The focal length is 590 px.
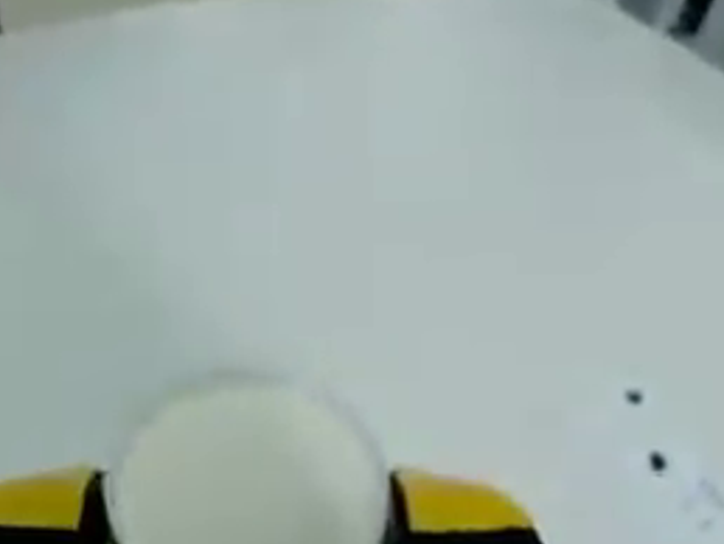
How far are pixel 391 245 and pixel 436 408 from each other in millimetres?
92

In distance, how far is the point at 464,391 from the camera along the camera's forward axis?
0.236 m

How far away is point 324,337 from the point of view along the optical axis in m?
0.243

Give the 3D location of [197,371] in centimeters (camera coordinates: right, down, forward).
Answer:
(-6.1, 3.8, 21.8)

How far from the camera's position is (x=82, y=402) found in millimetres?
196

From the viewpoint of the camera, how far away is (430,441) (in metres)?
0.217

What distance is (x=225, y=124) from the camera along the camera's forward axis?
0.344 metres

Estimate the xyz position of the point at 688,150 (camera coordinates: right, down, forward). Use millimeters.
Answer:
(284, -94, 449)

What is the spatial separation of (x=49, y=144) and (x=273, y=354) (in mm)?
192

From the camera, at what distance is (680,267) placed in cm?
32.6

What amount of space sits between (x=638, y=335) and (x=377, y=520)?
22.3 cm

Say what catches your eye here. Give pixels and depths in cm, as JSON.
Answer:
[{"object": "white paper cup", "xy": [245, 486], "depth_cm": 9.9}]

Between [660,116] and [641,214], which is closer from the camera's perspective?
[641,214]

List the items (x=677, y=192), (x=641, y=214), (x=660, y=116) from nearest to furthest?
(x=641, y=214), (x=677, y=192), (x=660, y=116)

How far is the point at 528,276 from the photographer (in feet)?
0.964

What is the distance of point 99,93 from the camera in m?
0.350

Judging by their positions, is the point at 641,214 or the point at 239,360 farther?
the point at 641,214

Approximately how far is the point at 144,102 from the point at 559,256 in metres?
0.267
